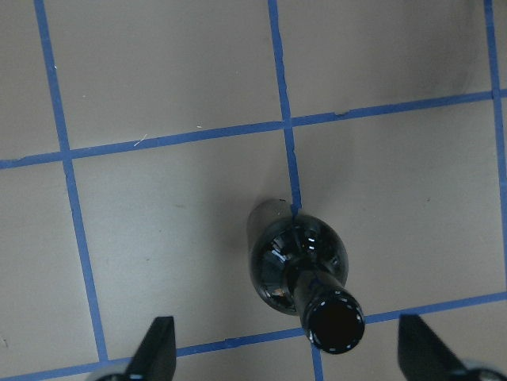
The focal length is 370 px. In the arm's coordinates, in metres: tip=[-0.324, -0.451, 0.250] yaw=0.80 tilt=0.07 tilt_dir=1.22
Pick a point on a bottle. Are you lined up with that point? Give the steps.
Bottle: at (298, 254)
Where the gripper would land: (266, 267)
Error right in the picture ≈ 0.021 m
Error up in the picture ≈ 0.010 m
Picture right, in the arm's axes = (cos(yaw), sin(yaw)) = (cos(0.80), sin(0.80)) = (0.697, 0.717)
Picture up, in the arm's axes = (-sin(yaw), cos(yaw)) = (-0.717, 0.697)
Move = error right × picture right + error up × picture up = 0.021 × (0.697, 0.717) + 0.010 × (-0.717, 0.697) = (0.007, 0.022) m
Goal = tip + move = (-0.324, -0.451) + (0.007, 0.022) = (-0.317, -0.429) m
Length of the move = √(0.007² + 0.022²) = 0.023 m
Lined up (within 0.02 m)? 0.023 ≥ 0.02, so no
